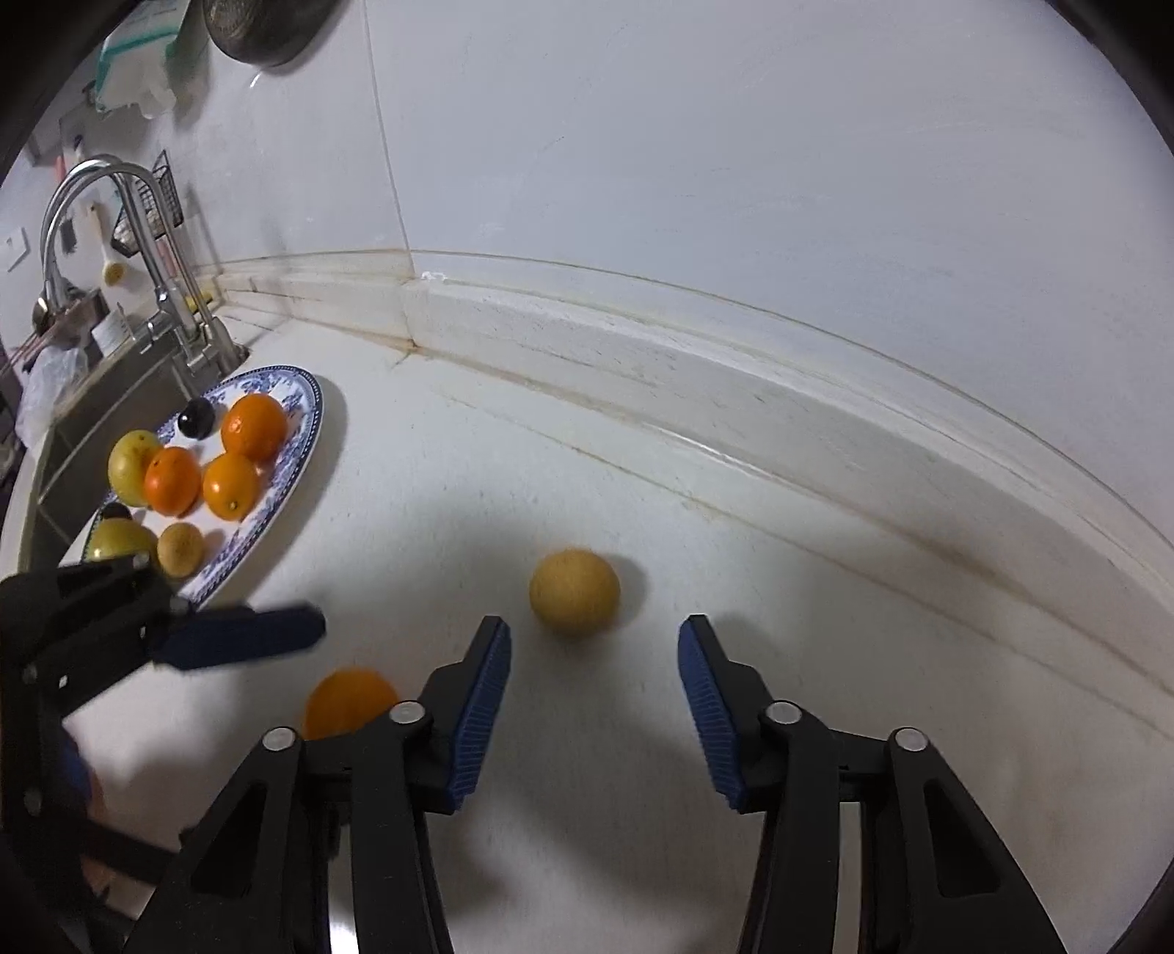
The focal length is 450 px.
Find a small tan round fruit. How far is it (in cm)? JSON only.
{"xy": [572, 584], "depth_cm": 12.6}
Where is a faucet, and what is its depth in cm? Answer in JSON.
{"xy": [221, 349], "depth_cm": 28.5}
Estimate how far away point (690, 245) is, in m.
0.143
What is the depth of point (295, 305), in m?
0.315
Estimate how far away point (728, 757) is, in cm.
6.9
